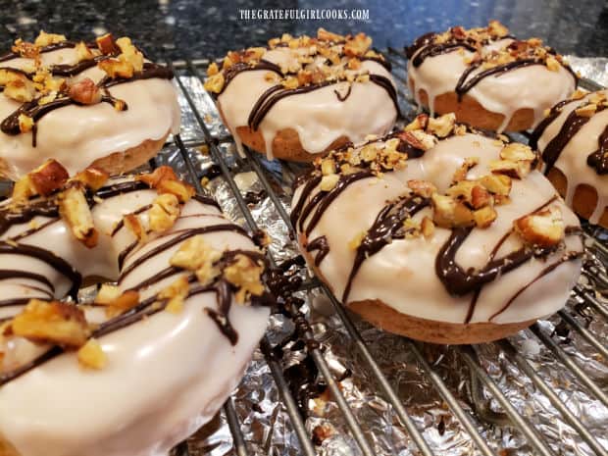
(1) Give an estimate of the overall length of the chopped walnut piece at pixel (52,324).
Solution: Approximately 1.7 cm.
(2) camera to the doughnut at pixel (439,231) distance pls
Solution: It's about 23.7 cm away.
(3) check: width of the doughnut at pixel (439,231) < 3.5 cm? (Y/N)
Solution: N
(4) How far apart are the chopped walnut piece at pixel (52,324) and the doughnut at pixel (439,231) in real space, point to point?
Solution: They're about 10.6 cm apart.
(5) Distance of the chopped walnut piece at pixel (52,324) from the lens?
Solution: Depth: 19.2 cm.
